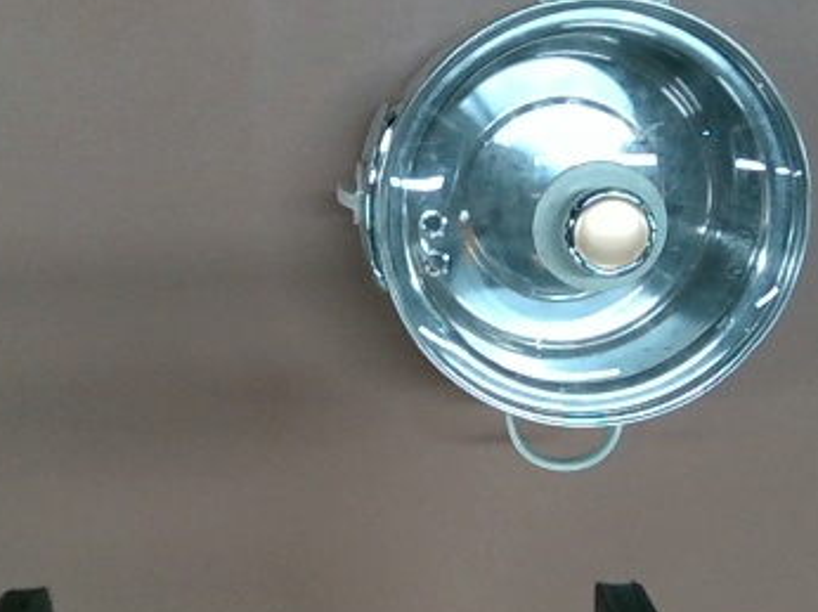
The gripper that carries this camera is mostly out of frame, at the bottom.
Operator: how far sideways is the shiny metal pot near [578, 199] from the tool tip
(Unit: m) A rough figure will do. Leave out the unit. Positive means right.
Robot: 0.11
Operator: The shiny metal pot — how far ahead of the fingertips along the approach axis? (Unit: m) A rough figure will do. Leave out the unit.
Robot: 0.31
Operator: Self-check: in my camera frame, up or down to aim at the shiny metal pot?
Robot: up
